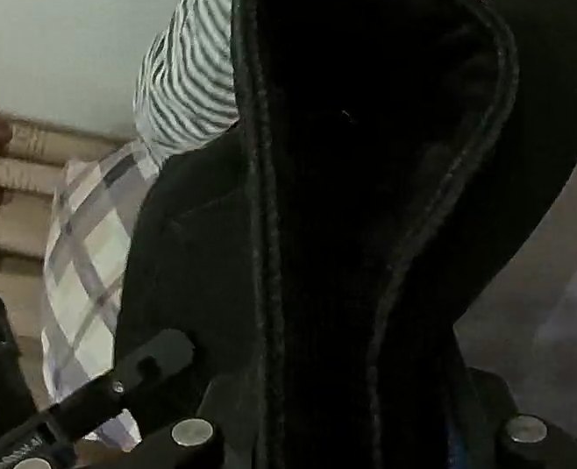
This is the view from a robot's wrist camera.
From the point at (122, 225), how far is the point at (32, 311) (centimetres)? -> The point at (122, 225) and the point at (32, 311) are 39.6cm apart.
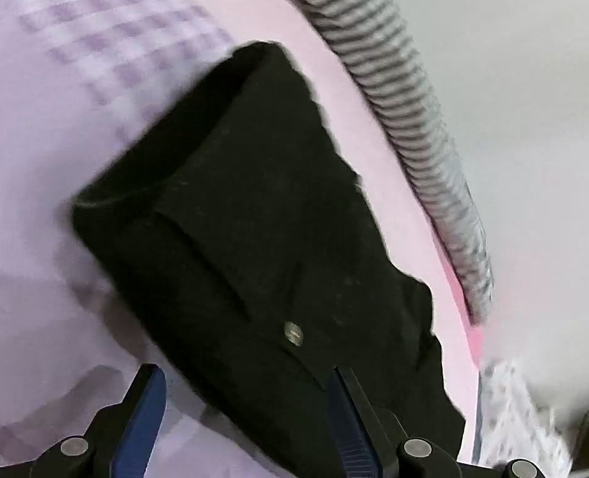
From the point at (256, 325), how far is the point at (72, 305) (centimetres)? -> The point at (256, 325) and the point at (72, 305) are 7.1cm apart.
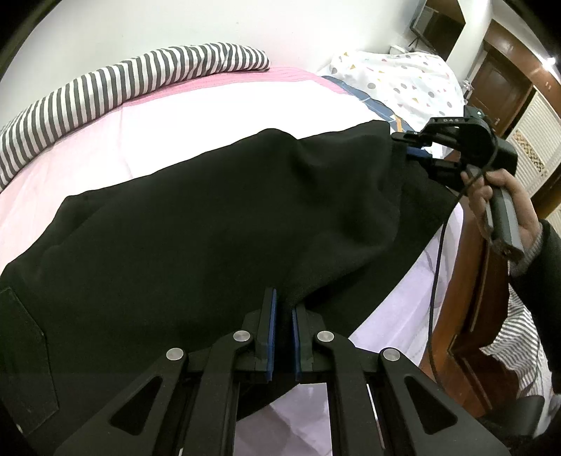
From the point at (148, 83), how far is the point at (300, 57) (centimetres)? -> The point at (148, 83) and the point at (300, 57) are 54.7cm apart.
